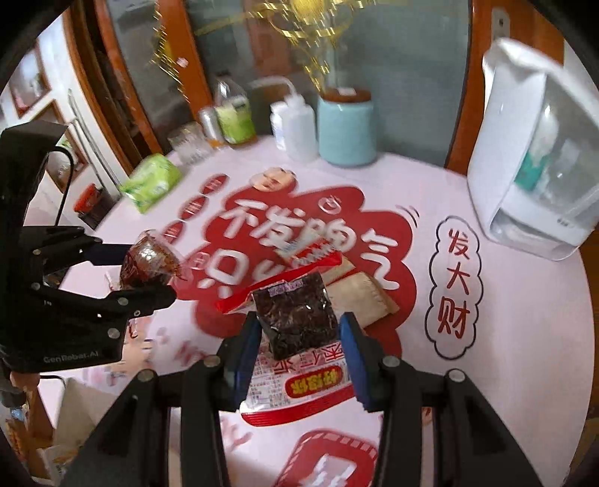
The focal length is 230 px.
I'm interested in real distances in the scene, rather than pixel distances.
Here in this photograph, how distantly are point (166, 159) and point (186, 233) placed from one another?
215 millimetres

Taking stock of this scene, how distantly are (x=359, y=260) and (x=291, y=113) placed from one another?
0.924 feet

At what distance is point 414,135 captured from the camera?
0.393 m

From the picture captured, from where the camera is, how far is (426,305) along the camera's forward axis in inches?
9.40

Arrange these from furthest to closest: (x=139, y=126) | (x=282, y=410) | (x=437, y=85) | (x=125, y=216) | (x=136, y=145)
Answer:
1. (x=136, y=145)
2. (x=139, y=126)
3. (x=125, y=216)
4. (x=437, y=85)
5. (x=282, y=410)

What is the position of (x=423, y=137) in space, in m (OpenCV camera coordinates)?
(0.262, -0.256, 0.386)

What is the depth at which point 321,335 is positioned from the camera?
115 millimetres

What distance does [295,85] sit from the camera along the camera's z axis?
40.4 centimetres

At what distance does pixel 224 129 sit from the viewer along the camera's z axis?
44.5cm

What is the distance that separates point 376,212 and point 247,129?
34.6cm

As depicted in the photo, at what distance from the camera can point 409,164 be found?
1.274 ft

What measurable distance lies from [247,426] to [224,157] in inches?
20.29

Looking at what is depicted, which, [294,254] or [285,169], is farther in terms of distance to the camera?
[285,169]

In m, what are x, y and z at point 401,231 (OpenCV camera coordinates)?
(0.143, -0.038, 0.303)

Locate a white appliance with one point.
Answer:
(539,150)

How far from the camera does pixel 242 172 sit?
16.88 inches

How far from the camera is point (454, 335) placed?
0.696ft

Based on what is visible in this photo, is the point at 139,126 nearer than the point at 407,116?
No
